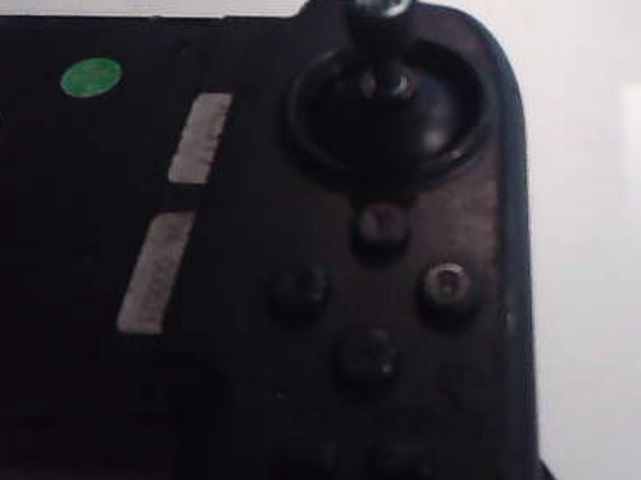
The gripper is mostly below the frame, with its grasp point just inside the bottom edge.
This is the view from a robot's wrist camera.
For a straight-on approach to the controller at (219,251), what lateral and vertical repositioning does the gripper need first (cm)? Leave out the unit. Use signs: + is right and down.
[-1.8, -2.3]
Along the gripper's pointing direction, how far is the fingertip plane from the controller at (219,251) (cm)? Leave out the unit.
1.3
